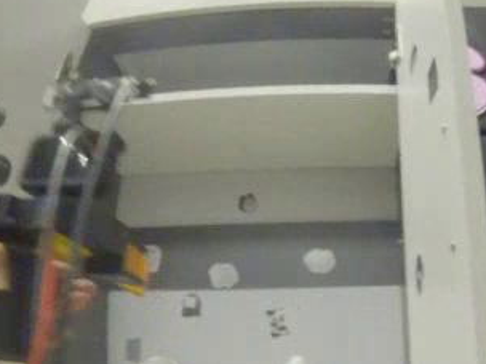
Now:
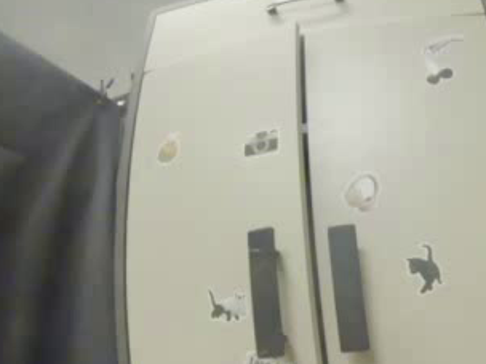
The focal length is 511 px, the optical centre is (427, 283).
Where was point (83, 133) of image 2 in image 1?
hidden
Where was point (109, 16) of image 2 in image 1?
out of view
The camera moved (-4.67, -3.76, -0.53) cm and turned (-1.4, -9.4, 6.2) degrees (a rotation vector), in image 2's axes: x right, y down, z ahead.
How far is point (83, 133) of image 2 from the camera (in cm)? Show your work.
Same point in image 1: hidden, so can't triangulate
Depth ≈ 100.2 cm
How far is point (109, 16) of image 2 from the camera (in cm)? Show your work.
Same point in image 1: out of view, so can't triangulate
Depth ≈ 175.6 cm
